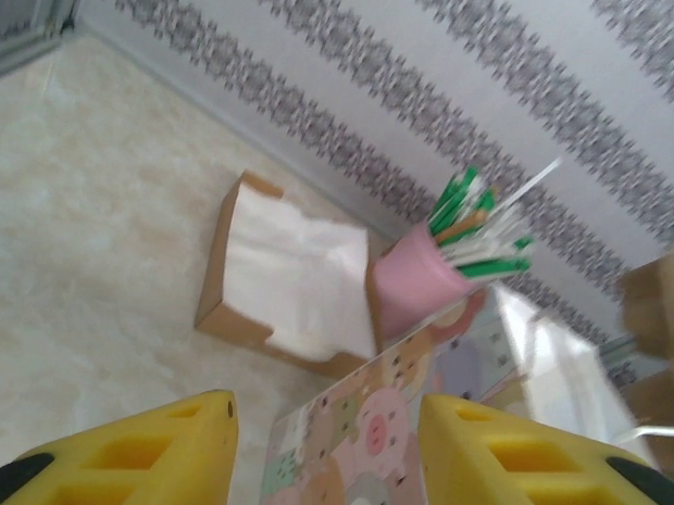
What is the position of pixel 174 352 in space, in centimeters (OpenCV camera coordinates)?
(-15.2, 9.4, 39.4)

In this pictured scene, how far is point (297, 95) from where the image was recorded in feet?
2.167

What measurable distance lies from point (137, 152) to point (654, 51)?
694mm

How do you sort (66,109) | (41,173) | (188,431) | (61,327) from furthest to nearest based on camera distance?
1. (66,109)
2. (41,173)
3. (61,327)
4. (188,431)

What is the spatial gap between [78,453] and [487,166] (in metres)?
0.734

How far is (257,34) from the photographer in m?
0.607

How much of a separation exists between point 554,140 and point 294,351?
1.742ft

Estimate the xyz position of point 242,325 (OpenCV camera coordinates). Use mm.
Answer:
(-91, 71, 413)

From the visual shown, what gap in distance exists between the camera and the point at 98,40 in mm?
587

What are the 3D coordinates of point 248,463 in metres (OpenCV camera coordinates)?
(-0.079, 0.189, 0.377)

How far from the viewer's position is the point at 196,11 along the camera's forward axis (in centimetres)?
59.3

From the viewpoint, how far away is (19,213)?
37.5 centimetres

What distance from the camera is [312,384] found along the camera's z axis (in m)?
0.476

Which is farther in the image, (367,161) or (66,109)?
(367,161)

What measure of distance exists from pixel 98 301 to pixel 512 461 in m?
0.388

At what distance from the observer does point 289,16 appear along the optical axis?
59.1 centimetres

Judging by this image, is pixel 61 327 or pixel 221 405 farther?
pixel 61 327

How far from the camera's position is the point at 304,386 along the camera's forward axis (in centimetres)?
46.9

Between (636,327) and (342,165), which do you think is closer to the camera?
(636,327)

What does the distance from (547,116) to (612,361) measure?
61.3 centimetres

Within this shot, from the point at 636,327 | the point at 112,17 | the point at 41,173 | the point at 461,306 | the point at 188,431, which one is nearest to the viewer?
the point at 188,431

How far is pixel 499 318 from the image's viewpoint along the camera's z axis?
0.246m

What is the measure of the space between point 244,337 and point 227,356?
0.026 meters
